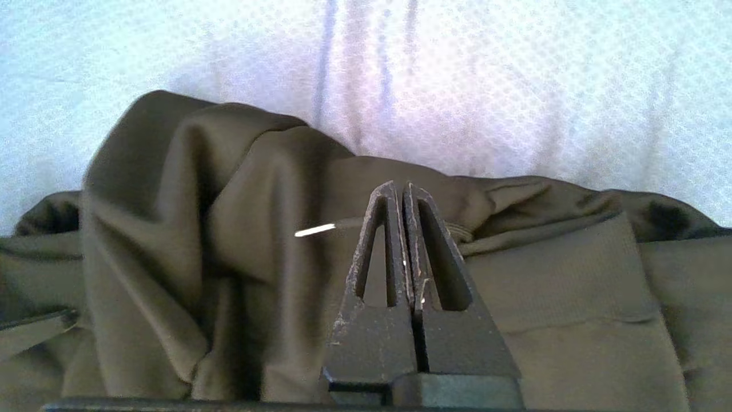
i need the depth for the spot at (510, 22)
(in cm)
25.9 cm or so.
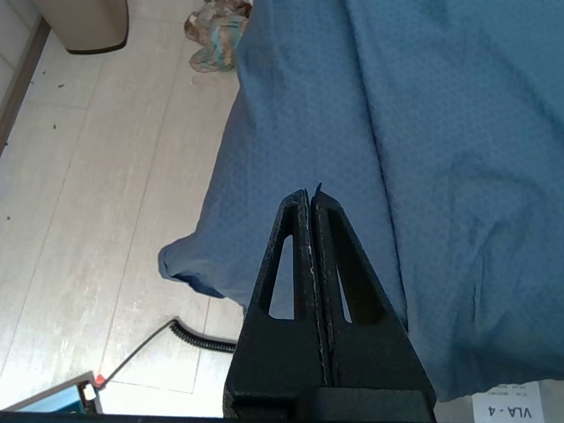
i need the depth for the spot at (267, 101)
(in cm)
32.3 cm or so.
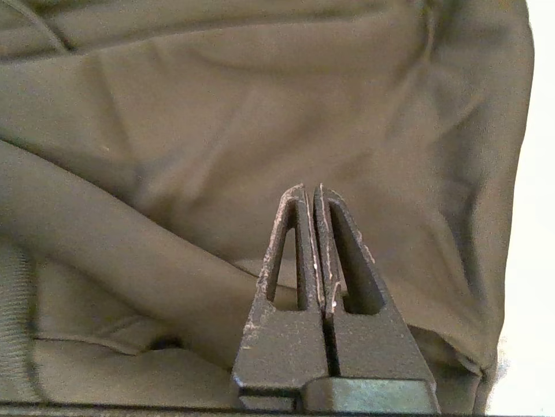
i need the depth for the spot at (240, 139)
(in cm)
20.4 cm or so.
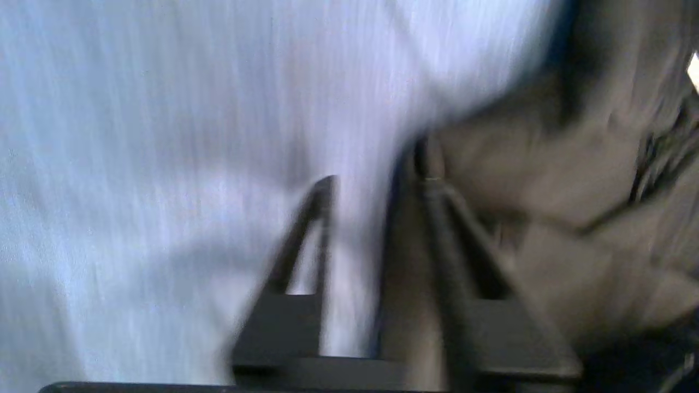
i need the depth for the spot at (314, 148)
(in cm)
12.4 cm or so.
